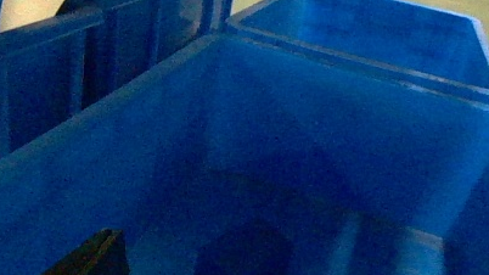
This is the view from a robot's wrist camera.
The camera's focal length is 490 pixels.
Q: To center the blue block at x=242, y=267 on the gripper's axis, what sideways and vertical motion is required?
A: left by 1.7 in, down by 8.6 in
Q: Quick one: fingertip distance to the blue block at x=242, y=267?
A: 11.6 in
